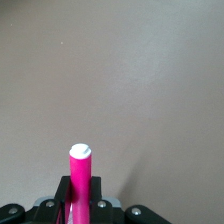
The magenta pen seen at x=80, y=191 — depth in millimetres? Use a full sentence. The distance between the camera and the magenta pen seen at x=80, y=191 comes out to 145mm.
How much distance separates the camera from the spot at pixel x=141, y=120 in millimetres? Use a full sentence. The range from the camera to the spot at pixel x=141, y=120 is 339mm.
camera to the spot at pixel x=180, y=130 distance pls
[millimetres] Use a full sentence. By my estimate, the spot at pixel x=180, y=130 is 332mm from the camera.
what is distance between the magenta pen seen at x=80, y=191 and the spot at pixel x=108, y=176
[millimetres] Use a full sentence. Going straight from the magenta pen seen at x=80, y=191 to the spot at pixel x=108, y=176 covers 158mm.
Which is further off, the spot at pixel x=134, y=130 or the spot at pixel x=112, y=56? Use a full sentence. Of the spot at pixel x=134, y=130 and the spot at pixel x=112, y=56, the more distant from the viewpoint is the spot at pixel x=112, y=56.
